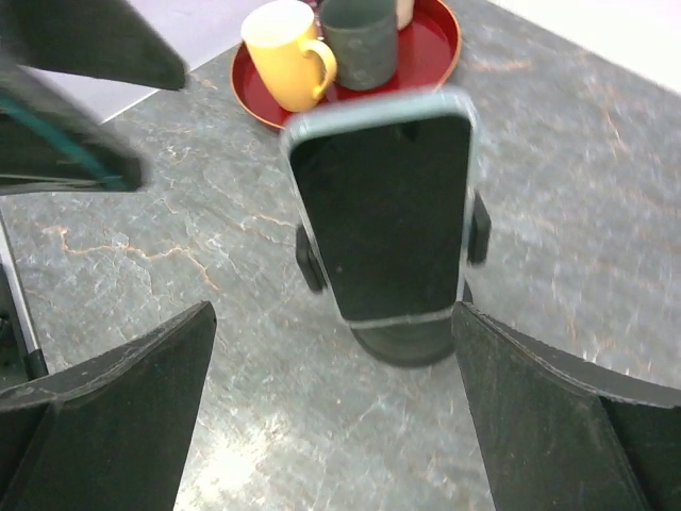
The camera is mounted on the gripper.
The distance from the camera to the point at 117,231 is 48.6cm.
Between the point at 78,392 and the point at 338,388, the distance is 29.9cm.
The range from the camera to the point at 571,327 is 34.8cm.
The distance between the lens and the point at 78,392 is 7.5cm.
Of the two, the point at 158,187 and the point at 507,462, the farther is the point at 158,187.
